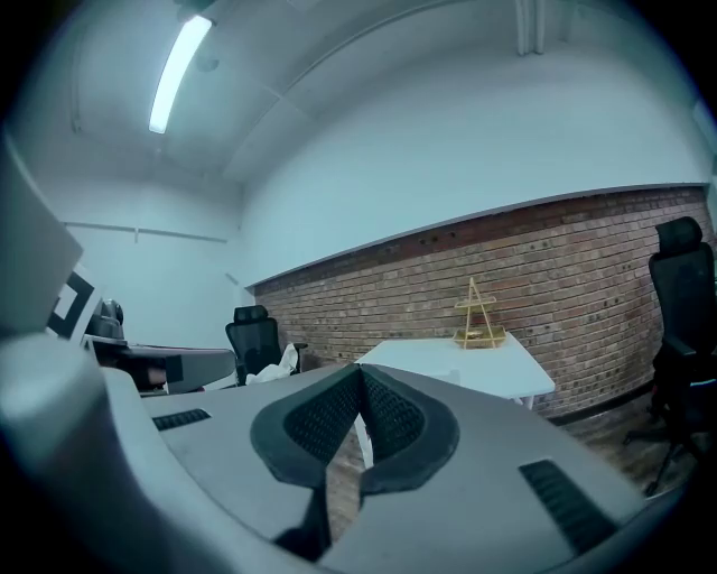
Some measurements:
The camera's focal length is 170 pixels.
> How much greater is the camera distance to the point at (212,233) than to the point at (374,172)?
That's about 0.8m.
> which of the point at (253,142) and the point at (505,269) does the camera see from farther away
The point at (253,142) is further.
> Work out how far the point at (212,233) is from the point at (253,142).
Around 1.3m.
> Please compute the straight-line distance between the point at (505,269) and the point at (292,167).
approx 2.1m
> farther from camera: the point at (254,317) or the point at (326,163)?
The point at (254,317), by depth.
